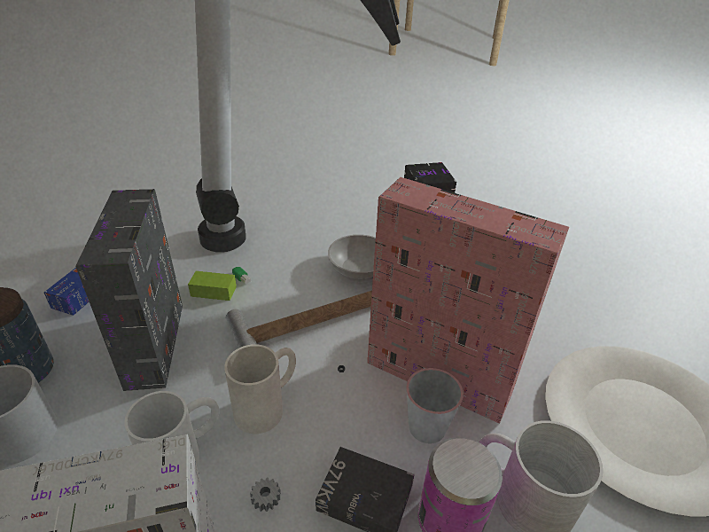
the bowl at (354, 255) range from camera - 96.8 centimetres
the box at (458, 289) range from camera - 60.7 centimetres
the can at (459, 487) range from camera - 50.6 centimetres
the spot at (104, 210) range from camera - 67.0 centimetres
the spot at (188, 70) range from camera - 177.5 centimetres
